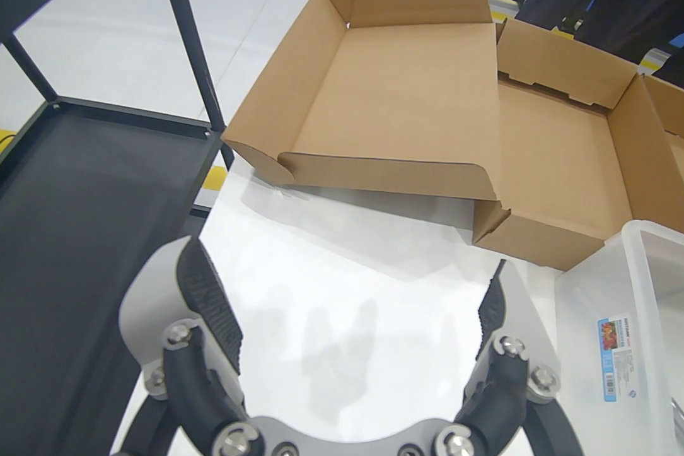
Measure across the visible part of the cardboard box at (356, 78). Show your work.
Physical size ≈ 24.5 cm
Endpoints: (262, 72), (497, 89)
Apparent size = √((497 - 262)² + (89 - 72)²) = 236 px
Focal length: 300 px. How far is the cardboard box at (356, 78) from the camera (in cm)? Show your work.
Distance = focal length × physical size / apparent size = 300 × 24.5 / 236 = 31.1 cm
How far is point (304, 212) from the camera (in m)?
0.308
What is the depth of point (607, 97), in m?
0.399
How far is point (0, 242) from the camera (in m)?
0.436
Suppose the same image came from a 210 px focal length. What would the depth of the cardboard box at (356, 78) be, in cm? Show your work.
Distance = focal length × physical size / apparent size = 210 × 24.5 / 236 = 21.8 cm
